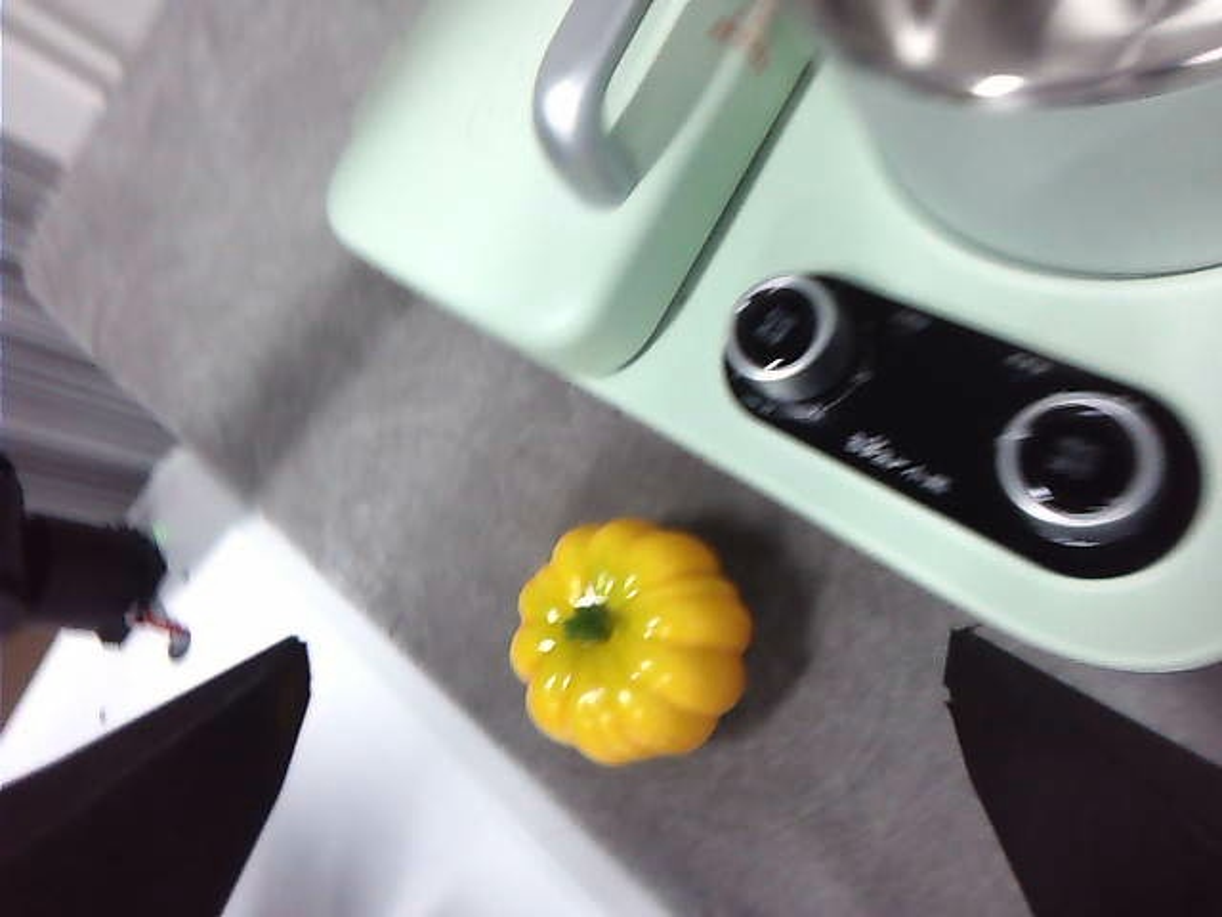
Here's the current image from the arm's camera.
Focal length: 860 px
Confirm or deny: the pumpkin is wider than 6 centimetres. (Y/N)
Y
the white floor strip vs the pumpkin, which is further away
The white floor strip sits farther back.
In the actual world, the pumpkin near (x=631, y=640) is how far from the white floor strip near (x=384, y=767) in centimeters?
Straight line: 16.6 centimetres.
